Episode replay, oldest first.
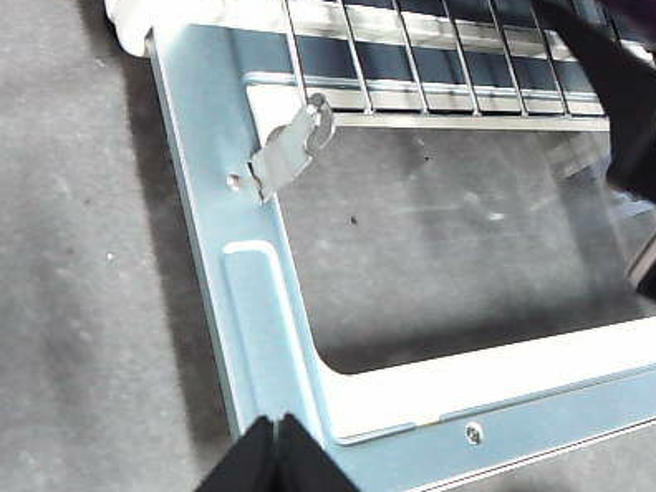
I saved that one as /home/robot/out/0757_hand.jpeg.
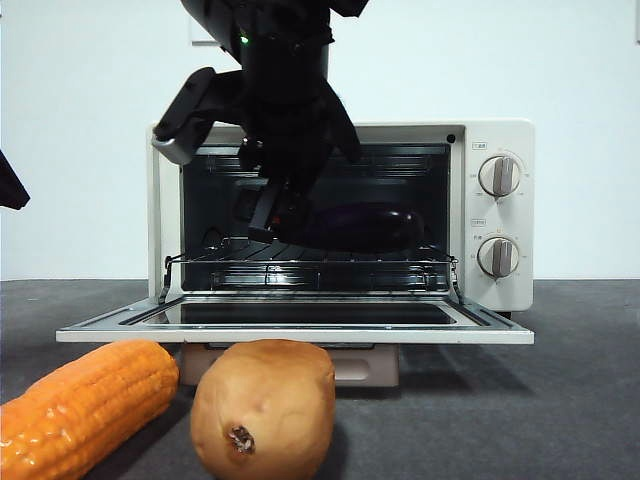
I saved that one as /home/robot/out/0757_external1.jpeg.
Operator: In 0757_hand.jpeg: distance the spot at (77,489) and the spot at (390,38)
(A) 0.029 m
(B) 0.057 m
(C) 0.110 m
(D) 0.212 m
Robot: D
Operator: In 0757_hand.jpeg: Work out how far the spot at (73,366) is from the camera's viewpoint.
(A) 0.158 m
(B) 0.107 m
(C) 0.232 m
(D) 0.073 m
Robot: C
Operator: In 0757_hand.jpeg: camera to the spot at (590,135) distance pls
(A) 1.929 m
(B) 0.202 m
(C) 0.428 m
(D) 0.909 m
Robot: C
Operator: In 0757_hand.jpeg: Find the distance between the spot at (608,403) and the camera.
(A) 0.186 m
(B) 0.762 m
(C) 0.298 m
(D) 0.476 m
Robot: C
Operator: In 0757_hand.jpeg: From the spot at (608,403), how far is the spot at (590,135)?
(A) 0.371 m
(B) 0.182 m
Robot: B
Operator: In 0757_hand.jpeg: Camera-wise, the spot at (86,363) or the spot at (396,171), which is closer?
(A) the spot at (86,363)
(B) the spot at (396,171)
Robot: A
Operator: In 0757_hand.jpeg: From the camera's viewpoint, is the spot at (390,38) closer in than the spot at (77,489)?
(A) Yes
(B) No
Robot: B
